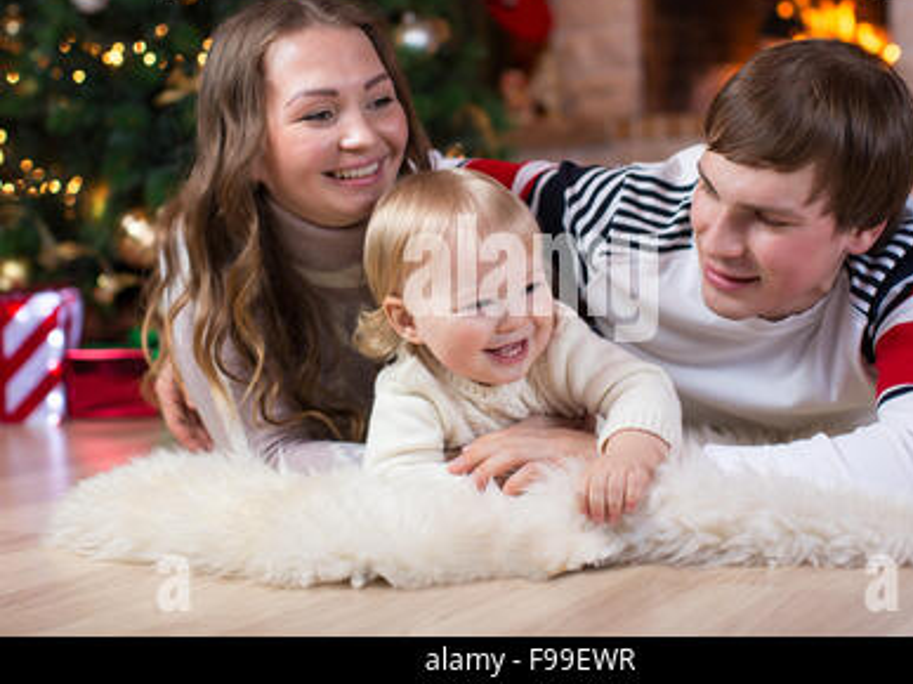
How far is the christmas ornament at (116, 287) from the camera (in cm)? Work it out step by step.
Edge pixels: (95, 284), (139, 284)
Real size: about 8.9 cm
Size in the image = 139 - 95 = 44 px
Focal length: about 1180 px
Depth = focal length * real size / size in the image = 1180 * 8.9 / 44 = 238.7 cm
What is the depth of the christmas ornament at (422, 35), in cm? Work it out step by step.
Edge pixels: (397, 27), (448, 41)
Real size: about 10.8 cm
Size in the image = sqrt((448 - 397)^2 + (41 - 27)^2) = 53 px
Depth = focal length * real size / size in the image = 1180 * 10.8 / 53 = 240.5 cm
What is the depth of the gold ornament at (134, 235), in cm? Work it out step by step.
Edge pixels: (136, 209), (137, 266)
Real size: about 10.9 cm
Size in the image = sqrt((137 - 136)^2 + (266 - 209)^2) = 57 px
Depth = focal length * real size / size in the image = 1180 * 10.9 / 57 = 225.6 cm
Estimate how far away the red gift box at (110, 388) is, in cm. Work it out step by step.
Edge pixels: (66, 408), (156, 408)
Real size: about 16.9 cm
Size in the image = 156 - 66 = 90 px
Depth = focal length * real size / size in the image = 1180 * 16.9 / 90 = 221.6 cm
